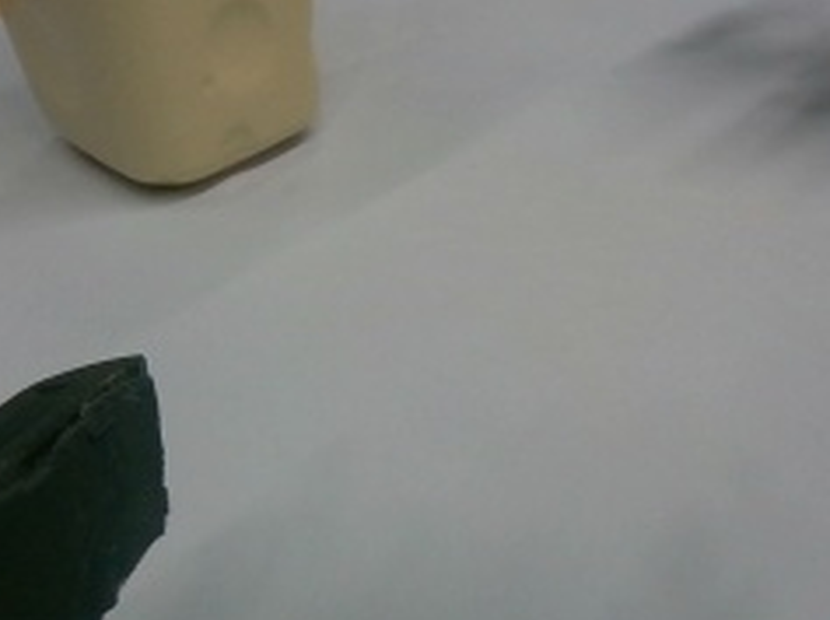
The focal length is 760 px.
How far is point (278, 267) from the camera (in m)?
0.241
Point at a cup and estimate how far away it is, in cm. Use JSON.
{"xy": [166, 47], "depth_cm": 22.8}
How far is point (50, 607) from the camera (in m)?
0.068
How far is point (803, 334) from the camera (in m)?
0.228
